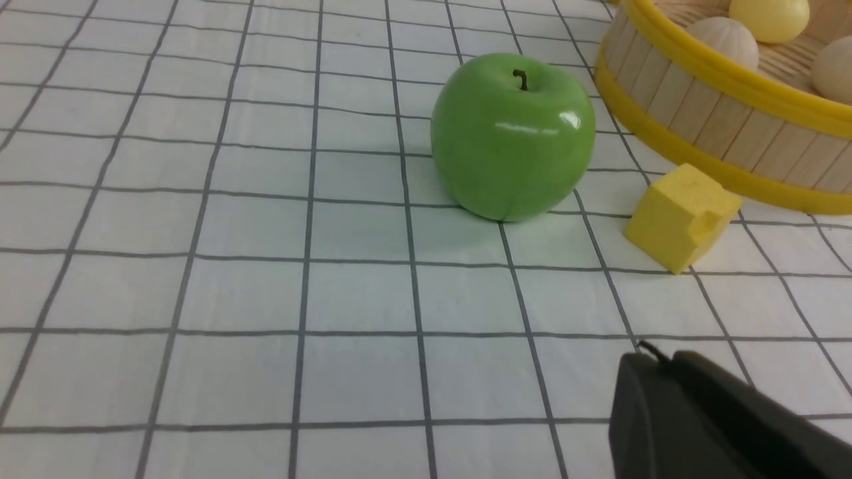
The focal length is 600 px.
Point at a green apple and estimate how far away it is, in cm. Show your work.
Position in the image: (513, 114)
Edges: (482, 215), (538, 60)
Apparent size = sqrt((538 - 482)^2 + (215 - 60)^2) = 165 px
Actual size ≈ 7.7 cm
Distance = focal length * actual size / apparent size = 600 * 7.7 / 165 = 28.0 cm
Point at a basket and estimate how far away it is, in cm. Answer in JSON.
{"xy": [741, 122], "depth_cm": 33.2}
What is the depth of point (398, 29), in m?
0.43
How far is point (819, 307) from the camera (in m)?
0.30
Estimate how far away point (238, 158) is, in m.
0.30
